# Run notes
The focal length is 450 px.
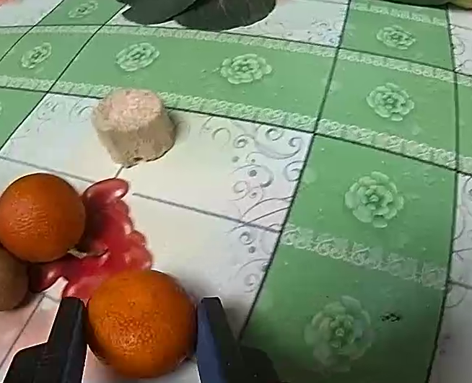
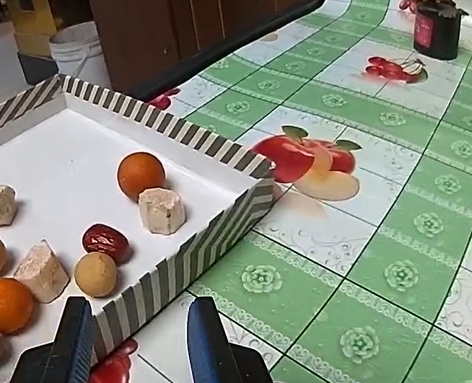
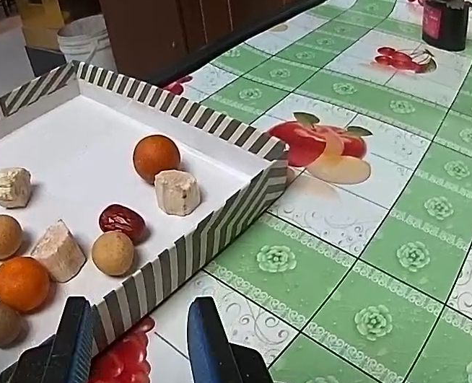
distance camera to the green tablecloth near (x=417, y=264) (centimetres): 24.2
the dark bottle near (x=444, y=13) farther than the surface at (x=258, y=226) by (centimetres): 17.0
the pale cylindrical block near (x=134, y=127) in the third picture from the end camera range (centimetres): 16.1
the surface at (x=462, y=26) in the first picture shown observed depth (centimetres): 21.3
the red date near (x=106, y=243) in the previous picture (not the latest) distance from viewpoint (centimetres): 24.3
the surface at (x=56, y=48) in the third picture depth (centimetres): 206.7
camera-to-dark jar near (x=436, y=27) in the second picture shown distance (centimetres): 44.9
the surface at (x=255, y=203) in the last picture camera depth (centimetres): 26.1
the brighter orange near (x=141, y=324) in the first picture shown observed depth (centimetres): 10.6
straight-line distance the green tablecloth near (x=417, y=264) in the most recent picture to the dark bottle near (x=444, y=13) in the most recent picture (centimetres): 34.3
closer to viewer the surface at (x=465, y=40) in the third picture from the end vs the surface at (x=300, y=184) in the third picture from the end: surface at (x=300, y=184) in the third picture from the end
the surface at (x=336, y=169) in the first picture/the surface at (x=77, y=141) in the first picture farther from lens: surface at (x=77, y=141) in the first picture
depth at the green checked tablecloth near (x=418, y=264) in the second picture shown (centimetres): 24.9
